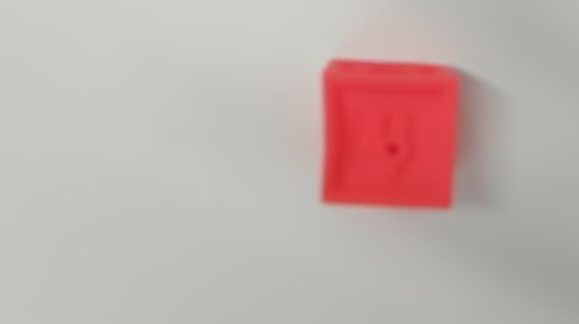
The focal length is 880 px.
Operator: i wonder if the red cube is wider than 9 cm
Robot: No.
